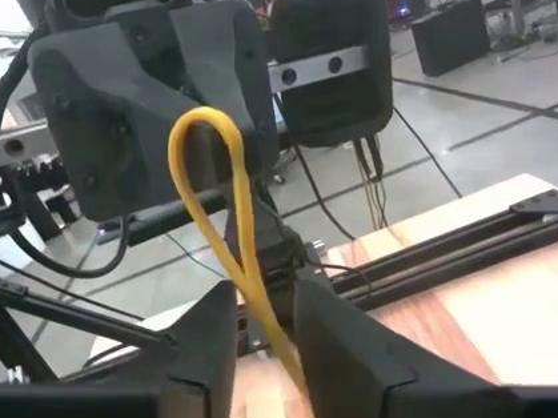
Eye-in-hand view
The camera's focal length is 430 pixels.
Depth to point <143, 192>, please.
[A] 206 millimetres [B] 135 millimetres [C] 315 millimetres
[B] 135 millimetres
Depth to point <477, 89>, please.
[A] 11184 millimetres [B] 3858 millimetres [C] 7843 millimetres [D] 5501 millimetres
[B] 3858 millimetres
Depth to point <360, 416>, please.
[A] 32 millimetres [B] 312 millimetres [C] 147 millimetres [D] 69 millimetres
[D] 69 millimetres
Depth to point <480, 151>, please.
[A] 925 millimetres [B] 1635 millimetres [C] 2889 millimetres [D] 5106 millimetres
[C] 2889 millimetres
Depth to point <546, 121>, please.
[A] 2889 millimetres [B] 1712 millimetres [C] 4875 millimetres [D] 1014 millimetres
[A] 2889 millimetres
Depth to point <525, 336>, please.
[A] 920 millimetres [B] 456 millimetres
[B] 456 millimetres
